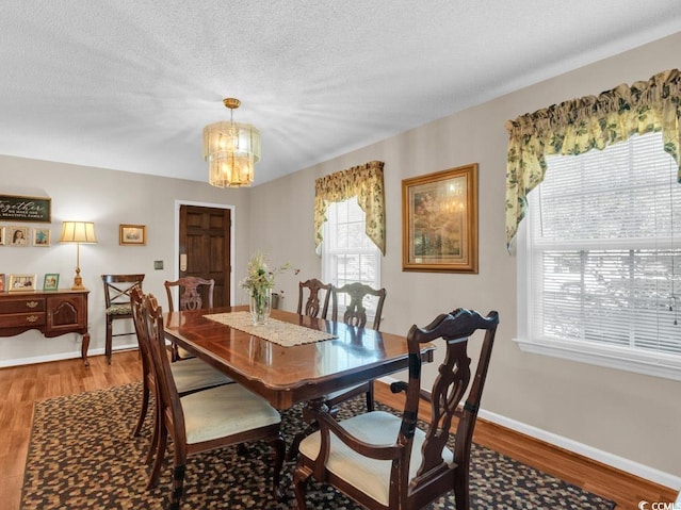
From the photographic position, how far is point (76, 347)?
15.5 ft

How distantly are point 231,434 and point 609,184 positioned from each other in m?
2.58

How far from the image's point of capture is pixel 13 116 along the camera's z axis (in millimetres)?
3180

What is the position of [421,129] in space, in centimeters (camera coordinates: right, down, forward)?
(74, -115, 341)

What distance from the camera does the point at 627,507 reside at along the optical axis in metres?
1.88

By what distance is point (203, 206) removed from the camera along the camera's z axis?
571 centimetres

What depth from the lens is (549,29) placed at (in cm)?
201

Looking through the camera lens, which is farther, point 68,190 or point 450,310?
point 68,190

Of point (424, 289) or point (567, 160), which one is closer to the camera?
point (567, 160)

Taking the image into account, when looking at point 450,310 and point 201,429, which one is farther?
point 450,310

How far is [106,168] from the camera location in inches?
193

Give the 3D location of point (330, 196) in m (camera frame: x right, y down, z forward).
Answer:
(-0.11, -0.69, 4.36)

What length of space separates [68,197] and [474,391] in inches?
205

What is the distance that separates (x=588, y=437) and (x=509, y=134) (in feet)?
6.78

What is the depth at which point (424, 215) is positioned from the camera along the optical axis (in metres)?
3.34

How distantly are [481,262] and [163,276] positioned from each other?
439 centimetres

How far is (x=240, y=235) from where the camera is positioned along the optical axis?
6062mm

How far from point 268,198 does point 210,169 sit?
110 inches

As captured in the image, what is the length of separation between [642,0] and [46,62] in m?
3.30

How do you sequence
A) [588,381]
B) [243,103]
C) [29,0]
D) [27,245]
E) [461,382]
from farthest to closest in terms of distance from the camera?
1. [27,245]
2. [243,103]
3. [588,381]
4. [29,0]
5. [461,382]

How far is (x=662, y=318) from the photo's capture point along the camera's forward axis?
6.78 ft

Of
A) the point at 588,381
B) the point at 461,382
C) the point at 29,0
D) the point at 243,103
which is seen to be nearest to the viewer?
the point at 461,382

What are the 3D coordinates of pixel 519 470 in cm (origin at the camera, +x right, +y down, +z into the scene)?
(106, 127, 220)
